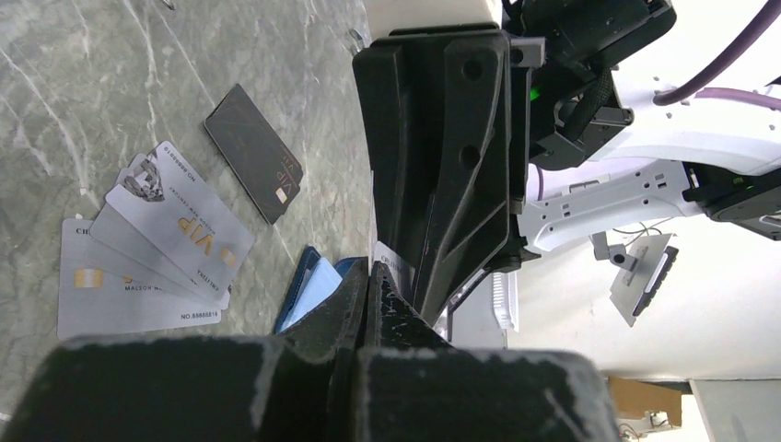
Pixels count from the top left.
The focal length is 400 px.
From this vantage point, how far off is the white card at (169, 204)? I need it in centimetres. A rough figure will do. 22
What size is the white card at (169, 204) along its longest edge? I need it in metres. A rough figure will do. 0.08
